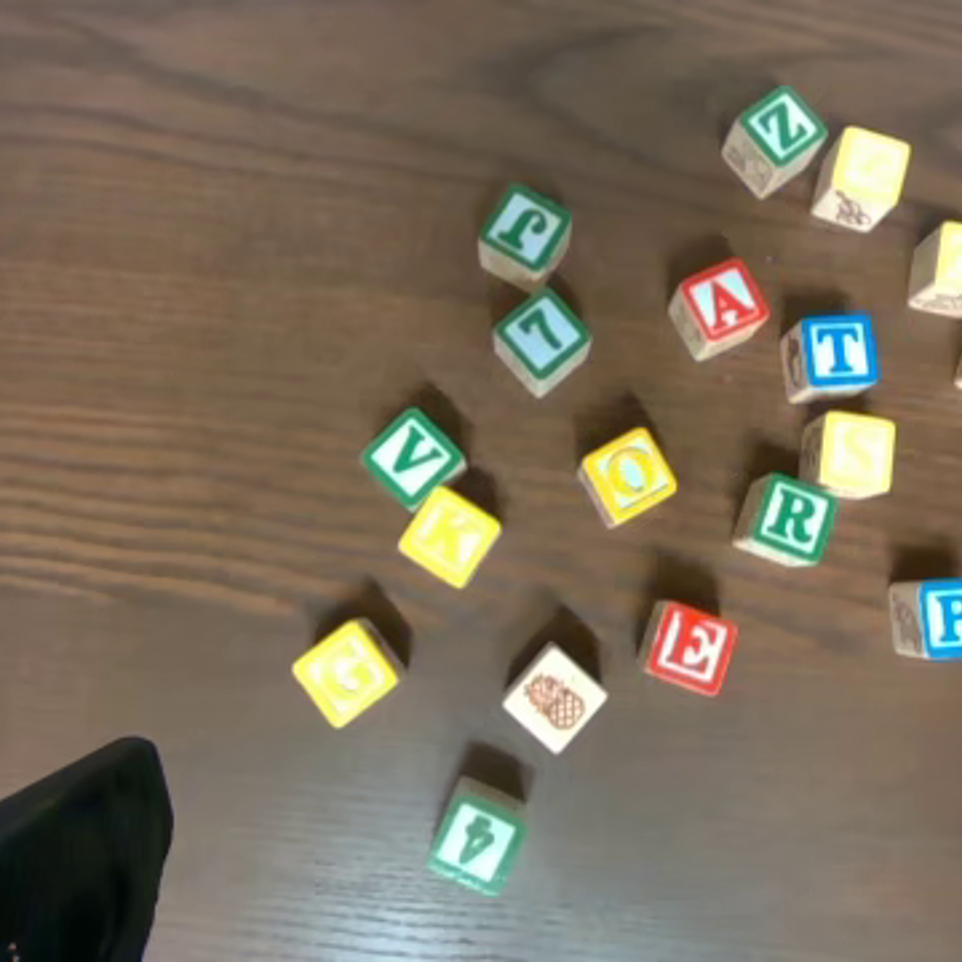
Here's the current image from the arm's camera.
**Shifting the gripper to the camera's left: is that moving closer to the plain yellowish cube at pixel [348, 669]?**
yes

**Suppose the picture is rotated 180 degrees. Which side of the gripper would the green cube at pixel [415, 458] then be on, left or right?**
right

